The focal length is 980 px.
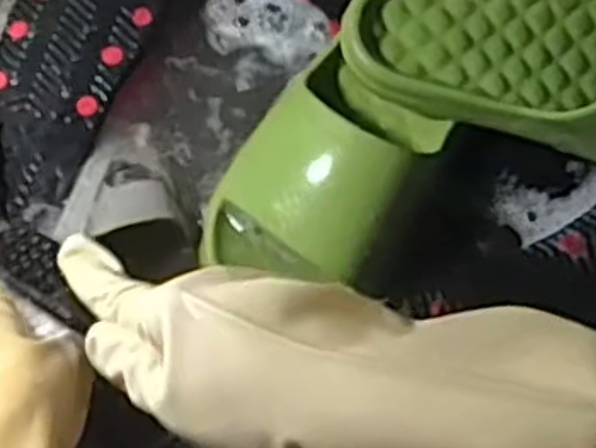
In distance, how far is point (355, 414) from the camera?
1.169 feet

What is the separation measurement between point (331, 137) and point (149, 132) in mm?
117

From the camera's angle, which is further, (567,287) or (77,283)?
(567,287)

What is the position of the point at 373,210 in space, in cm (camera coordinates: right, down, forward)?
(4.0, -0.8, 54.9)

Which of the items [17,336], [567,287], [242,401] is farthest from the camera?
[567,287]

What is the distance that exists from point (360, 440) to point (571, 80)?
313mm

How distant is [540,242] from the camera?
0.574 meters

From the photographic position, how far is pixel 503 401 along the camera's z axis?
33.8 centimetres

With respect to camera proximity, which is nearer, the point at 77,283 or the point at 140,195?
the point at 77,283

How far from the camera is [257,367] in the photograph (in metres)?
0.368

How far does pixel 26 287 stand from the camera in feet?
1.456

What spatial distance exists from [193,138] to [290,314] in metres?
0.243

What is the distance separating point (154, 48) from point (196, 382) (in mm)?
300

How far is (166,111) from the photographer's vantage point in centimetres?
60.6

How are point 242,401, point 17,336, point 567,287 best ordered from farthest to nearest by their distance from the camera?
point 567,287 → point 17,336 → point 242,401

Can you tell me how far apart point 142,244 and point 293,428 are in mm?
221

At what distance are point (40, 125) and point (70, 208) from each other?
72 mm

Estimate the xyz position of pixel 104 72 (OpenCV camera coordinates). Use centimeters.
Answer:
(-12.1, -9.5, 60.0)

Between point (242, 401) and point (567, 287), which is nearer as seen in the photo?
point (242, 401)

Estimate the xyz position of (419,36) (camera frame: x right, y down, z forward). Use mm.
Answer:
(70, -110, 584)

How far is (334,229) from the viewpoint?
1.810 ft

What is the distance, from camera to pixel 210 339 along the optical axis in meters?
0.376

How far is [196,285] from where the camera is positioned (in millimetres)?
390
